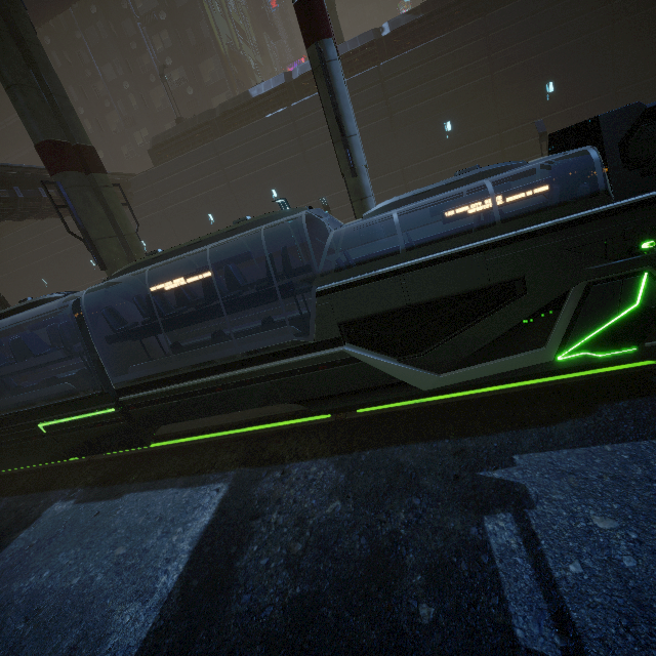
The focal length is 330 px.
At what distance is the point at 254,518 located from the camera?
24.6 ft

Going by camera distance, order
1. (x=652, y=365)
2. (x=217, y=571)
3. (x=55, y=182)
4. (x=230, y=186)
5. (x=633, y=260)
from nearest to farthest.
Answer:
(x=633, y=260), (x=217, y=571), (x=652, y=365), (x=55, y=182), (x=230, y=186)

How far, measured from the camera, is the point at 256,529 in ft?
23.6

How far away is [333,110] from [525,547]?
35.4ft

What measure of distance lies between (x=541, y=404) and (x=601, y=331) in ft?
7.13

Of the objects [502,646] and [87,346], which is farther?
[87,346]

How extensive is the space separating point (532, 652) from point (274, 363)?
20.6 ft

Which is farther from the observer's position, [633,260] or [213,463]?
[213,463]

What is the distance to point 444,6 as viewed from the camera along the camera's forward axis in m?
18.6

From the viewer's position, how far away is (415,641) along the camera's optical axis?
14.9 ft

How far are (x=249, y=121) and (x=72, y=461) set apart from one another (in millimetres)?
22318

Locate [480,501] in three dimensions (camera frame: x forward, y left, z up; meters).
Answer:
(6.13, -2.85, -3.25)

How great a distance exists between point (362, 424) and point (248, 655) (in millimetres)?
5389

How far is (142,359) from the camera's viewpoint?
1080cm

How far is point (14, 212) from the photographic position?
18.0 m

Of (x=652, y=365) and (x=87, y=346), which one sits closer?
(x=652, y=365)

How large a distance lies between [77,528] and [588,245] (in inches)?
556

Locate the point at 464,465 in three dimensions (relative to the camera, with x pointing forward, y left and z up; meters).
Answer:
(6.98, -2.91, -2.94)

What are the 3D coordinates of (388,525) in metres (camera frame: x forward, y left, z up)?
(6.28, -1.17, -3.78)

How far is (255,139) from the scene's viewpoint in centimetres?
2255

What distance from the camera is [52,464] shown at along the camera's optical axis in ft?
42.7

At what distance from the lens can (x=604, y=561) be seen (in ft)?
15.4

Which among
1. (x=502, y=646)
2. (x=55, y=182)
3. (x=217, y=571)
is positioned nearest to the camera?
(x=502, y=646)
